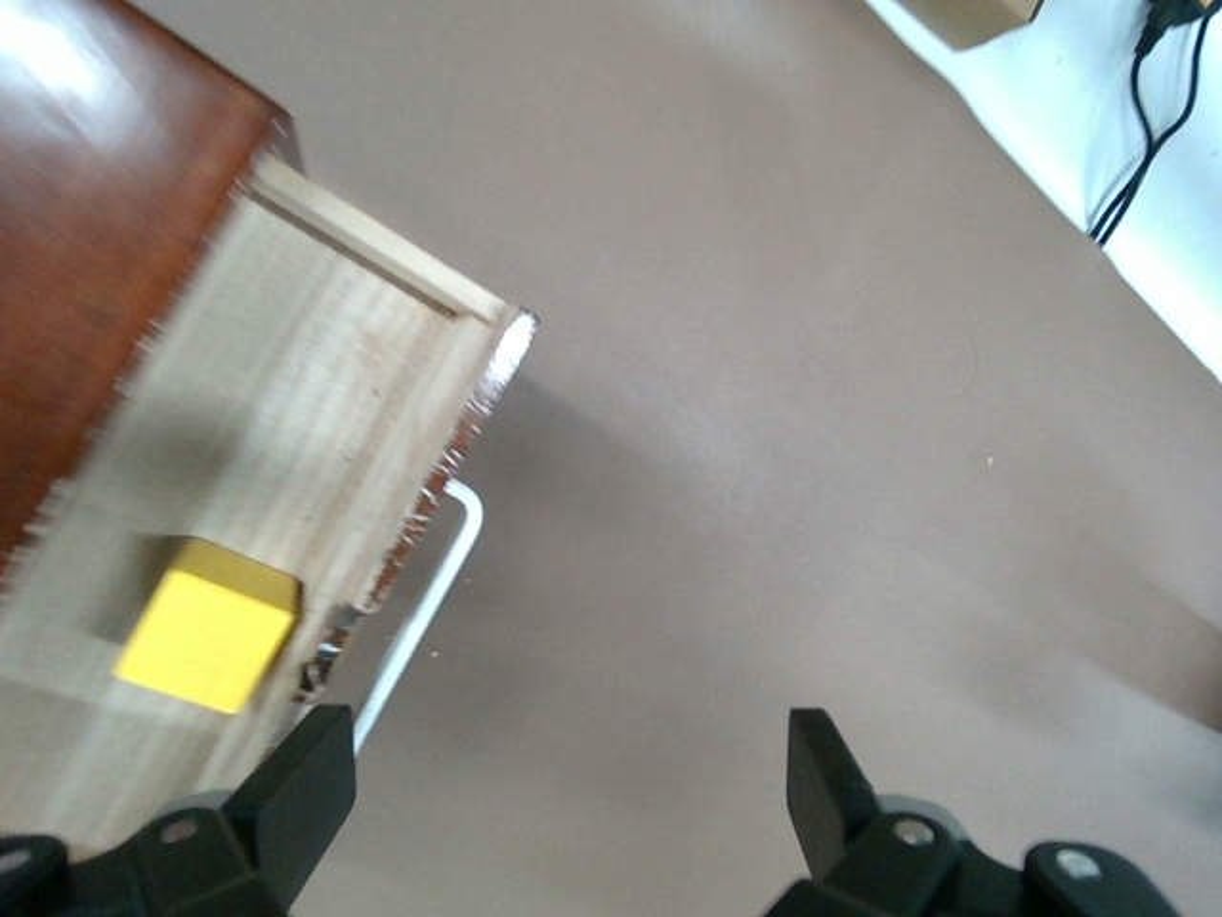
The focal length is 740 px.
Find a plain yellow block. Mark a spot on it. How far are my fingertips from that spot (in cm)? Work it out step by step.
Where the fingertips would meet: at (570, 746), depth ≈ 16.4 cm
Plain yellow block: at (207, 625), depth ≈ 29.5 cm
Forward = object depth - fingertip depth = 29.5 - 16.4 = 13.1 cm
Right of the fingertips ≈ -15.4 cm
Down from the fingertips ≈ 0.1 cm
Straight-line distance = √(forward² + right² + down²) = √(13.1² + (-15.4)² + 0.1²) = 20.2 cm
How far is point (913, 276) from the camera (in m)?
0.596
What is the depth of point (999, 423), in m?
0.655
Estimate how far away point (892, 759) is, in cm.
67.8
